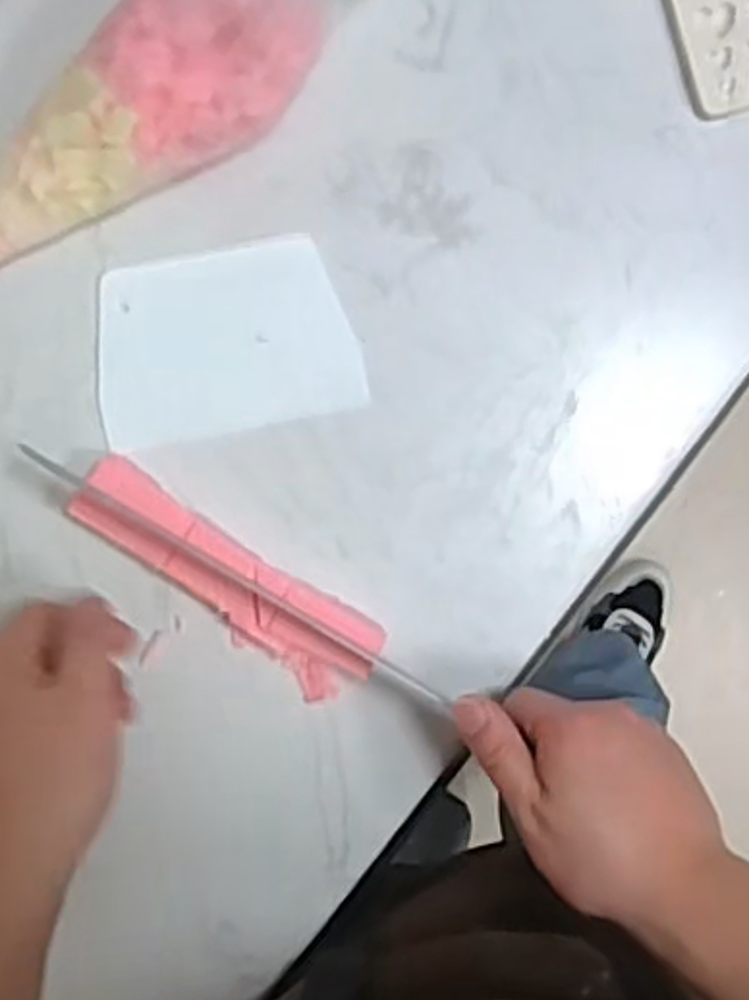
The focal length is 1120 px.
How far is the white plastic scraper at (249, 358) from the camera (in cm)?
58.3
